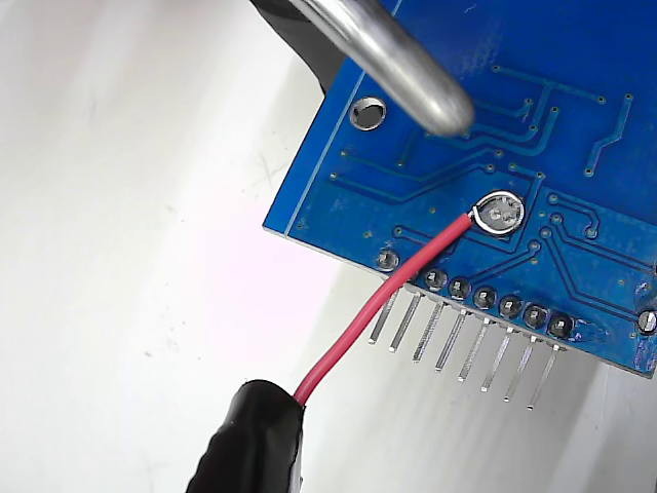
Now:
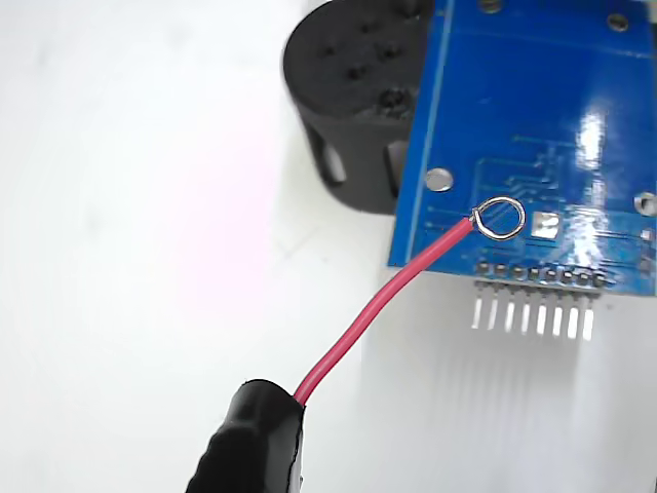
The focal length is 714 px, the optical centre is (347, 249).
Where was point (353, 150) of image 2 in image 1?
[316, 55]
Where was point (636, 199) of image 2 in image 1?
out of view
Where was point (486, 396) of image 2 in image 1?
[448, 409]
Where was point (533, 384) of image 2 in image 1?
[513, 410]
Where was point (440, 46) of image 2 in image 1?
out of view
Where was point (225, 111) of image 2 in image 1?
out of view
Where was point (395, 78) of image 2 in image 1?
out of view
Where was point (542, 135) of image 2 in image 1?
[543, 70]
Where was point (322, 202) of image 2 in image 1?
hidden
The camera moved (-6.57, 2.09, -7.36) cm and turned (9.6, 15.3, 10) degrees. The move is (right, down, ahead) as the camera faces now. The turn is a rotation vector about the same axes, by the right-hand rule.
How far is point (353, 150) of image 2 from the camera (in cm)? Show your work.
Match in image 1: (316, 55)
Lens distortion: too large to triangulate
Depth ≈ 25.4 cm
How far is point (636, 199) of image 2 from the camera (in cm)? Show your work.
Match in image 1: out of view, so can't triangulate
Depth ≈ 20.6 cm
